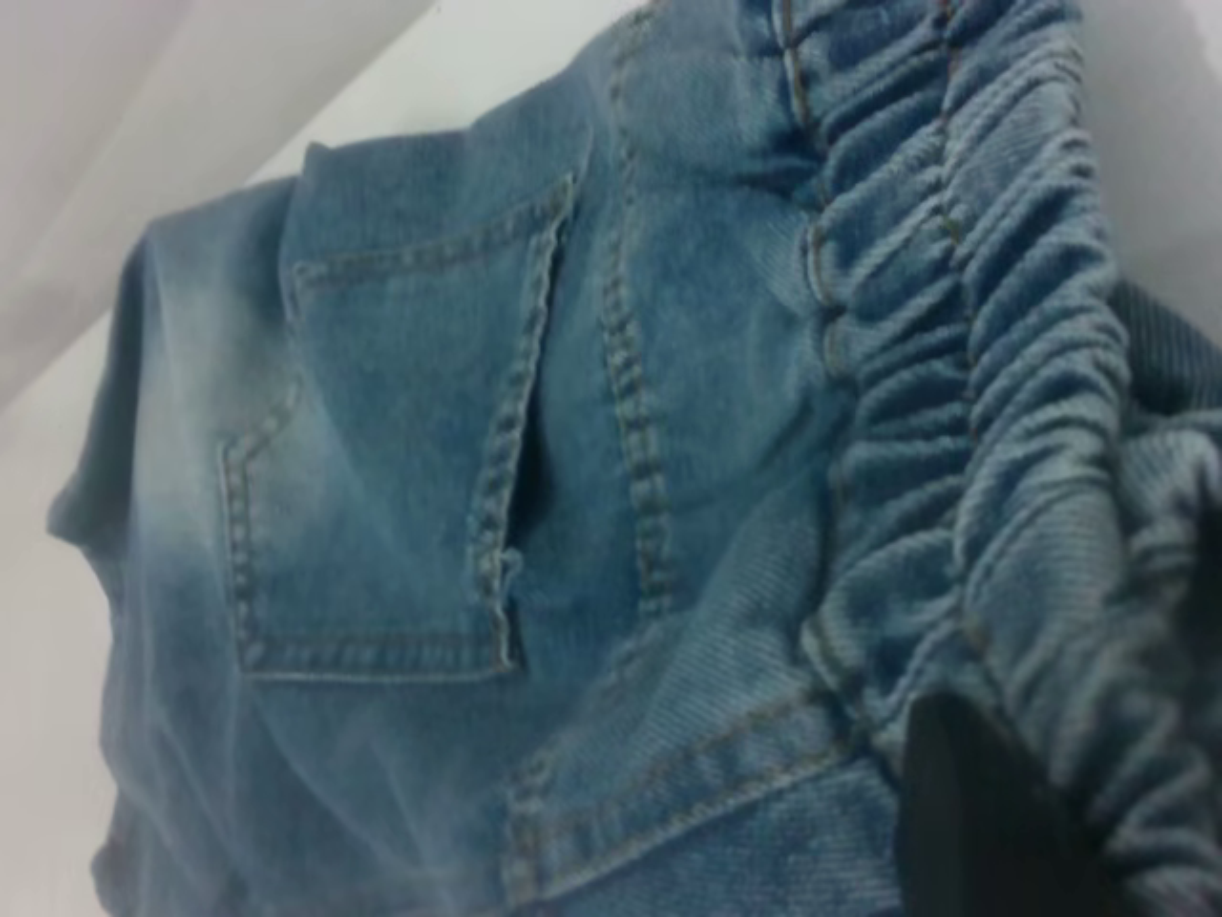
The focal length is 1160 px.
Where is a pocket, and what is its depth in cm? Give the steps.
Location: (371, 486)
Opposite edges: (356, 679), (405, 248)
Apparent size = √((405 - 356)² + (679 - 248)²) = 434 px
Physical size ≈ 10.4 cm
Distance = focal length × physical size / apparent size = 1160 × 10.4 / 434 = 27.8 cm
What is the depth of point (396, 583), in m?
0.261
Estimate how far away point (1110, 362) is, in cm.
14.4
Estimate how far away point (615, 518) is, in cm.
21.5
